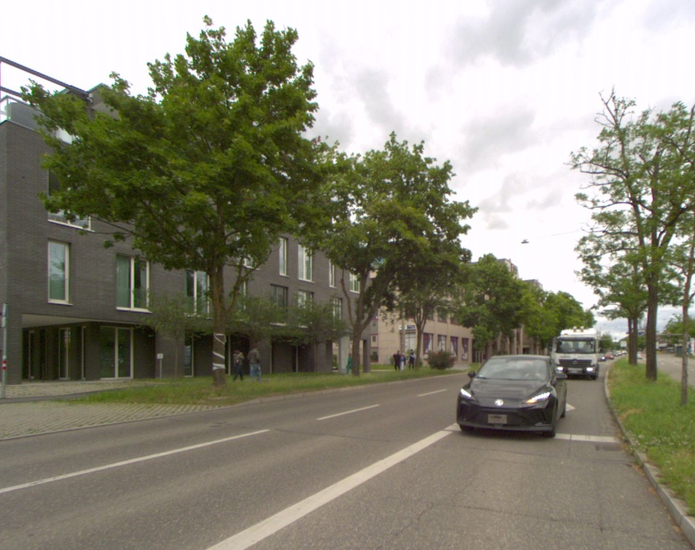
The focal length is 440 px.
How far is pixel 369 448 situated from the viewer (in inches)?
283

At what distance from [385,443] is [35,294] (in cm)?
1843

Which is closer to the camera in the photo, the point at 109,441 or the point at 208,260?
the point at 109,441

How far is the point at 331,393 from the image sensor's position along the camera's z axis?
1548 cm

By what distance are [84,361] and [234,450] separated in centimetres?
1967

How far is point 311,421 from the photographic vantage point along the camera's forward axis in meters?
10.2

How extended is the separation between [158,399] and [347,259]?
941cm

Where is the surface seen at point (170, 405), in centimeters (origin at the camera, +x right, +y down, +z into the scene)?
(-483, 367, 1262)

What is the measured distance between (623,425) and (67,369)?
30992 mm

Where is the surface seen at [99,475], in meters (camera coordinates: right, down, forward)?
(-3.24, 2.66, 5.96)

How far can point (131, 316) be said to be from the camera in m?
20.9

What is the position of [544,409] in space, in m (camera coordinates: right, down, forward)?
(3.72, 2.46, 7.53)

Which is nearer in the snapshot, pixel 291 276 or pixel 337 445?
pixel 337 445

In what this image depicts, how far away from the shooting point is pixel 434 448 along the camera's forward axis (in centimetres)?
743

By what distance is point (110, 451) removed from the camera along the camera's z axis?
23.9 ft

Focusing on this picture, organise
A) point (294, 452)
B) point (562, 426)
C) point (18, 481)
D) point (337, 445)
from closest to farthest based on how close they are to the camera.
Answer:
point (18, 481)
point (294, 452)
point (337, 445)
point (562, 426)

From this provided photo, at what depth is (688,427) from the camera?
7372mm

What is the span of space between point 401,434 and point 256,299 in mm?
22255

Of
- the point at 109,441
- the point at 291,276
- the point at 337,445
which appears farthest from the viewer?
the point at 291,276

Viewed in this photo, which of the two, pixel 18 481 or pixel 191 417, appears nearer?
pixel 18 481

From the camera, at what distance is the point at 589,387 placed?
19903 millimetres

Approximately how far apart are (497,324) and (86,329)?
40.3 meters

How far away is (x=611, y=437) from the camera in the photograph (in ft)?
26.1
